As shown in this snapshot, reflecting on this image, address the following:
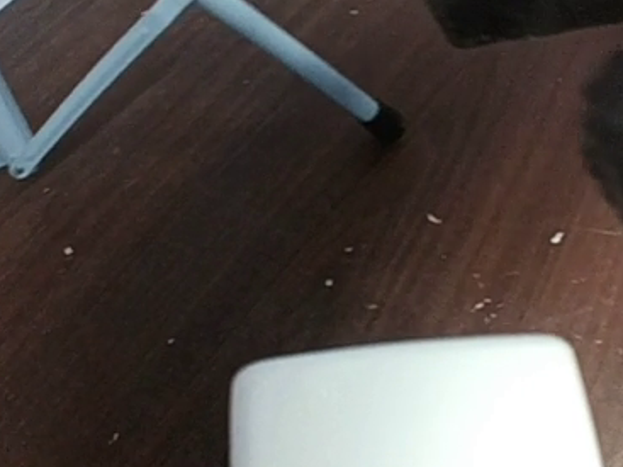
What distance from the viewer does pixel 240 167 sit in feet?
1.092

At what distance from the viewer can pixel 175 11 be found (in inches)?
9.10

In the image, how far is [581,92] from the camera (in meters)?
0.348

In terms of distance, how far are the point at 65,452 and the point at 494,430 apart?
0.802ft

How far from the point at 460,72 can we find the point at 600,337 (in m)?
0.200

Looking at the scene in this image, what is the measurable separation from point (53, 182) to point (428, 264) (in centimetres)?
23.5

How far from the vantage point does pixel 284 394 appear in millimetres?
70

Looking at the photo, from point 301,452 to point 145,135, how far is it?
31.9 centimetres

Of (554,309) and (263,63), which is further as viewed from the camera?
(263,63)

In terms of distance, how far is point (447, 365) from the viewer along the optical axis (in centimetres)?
7.0

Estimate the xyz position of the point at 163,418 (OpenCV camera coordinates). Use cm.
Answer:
(-7.1, 8.6, 25.4)

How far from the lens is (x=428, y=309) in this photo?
10.77 inches

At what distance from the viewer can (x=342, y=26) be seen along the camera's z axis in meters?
0.401

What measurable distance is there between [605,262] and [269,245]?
18.0cm

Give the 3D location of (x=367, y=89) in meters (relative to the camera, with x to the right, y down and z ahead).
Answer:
(0.035, -0.093, 0.360)

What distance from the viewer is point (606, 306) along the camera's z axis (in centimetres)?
26.3

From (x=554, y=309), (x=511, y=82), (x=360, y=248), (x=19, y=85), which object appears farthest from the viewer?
(x=19, y=85)

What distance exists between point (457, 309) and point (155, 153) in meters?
0.203

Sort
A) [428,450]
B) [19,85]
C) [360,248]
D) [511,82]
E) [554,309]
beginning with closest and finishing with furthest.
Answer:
[428,450]
[554,309]
[360,248]
[511,82]
[19,85]

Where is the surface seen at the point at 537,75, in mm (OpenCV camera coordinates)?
(153, -108, 359)

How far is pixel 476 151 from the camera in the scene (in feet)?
1.067

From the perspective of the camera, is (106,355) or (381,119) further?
(381,119)

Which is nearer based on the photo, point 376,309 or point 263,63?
point 376,309
